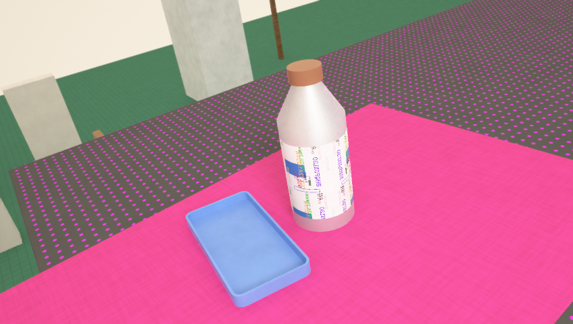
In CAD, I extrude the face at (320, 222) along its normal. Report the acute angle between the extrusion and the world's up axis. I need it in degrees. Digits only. 90
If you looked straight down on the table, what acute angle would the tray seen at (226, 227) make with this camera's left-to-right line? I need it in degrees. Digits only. 62
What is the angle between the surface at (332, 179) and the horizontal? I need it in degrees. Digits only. 90
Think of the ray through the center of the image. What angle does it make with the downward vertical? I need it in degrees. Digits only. 61
